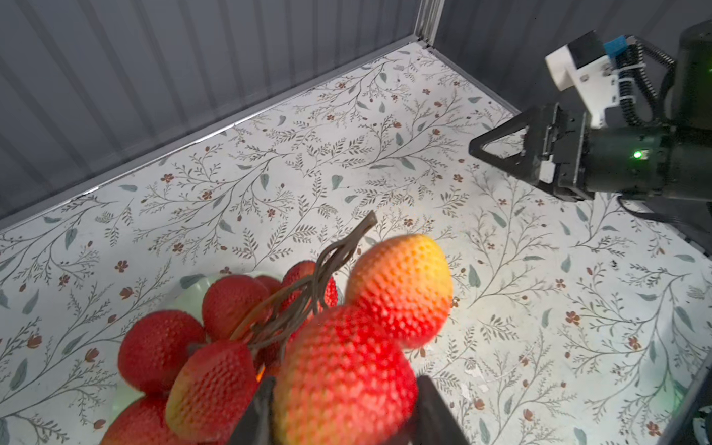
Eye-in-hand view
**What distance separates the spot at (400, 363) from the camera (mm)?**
Its depth is about 85 millimetres.

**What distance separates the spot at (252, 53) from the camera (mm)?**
Its depth is about 582 millimetres.

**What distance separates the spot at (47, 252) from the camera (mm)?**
Its depth is about 460 millimetres.

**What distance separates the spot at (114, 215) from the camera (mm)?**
Its depth is about 497 millimetres.

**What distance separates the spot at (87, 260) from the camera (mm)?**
Its depth is about 461 millimetres.

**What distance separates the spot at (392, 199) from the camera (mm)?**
Its depth is about 554 millimetres.

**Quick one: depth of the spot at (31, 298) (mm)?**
It's 430 millimetres away.

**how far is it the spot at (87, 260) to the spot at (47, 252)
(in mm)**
It's about 59 millimetres.

